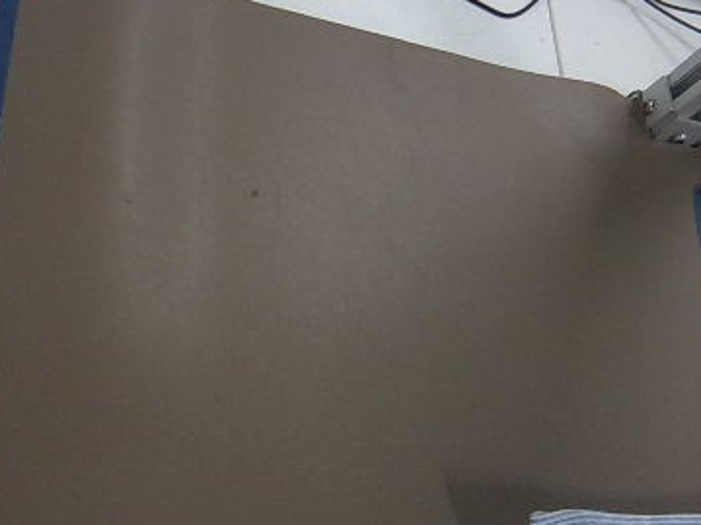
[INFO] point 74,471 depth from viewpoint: 336 mm.
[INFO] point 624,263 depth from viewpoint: 501 mm.
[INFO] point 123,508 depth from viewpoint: 337 mm.
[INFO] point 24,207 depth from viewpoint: 371 mm.
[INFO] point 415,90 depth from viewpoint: 492 mm.
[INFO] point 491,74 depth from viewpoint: 522 mm.
